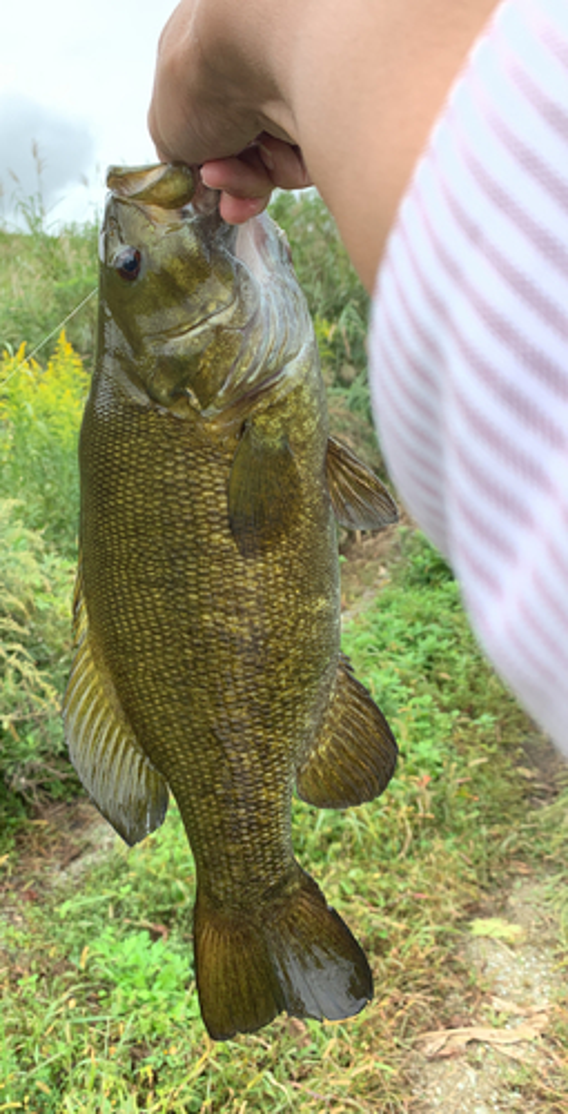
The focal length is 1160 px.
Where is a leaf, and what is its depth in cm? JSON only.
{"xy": [480, 1034], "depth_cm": 147.6}
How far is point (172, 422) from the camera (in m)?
0.79
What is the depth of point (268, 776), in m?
0.85
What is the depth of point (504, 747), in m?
2.02
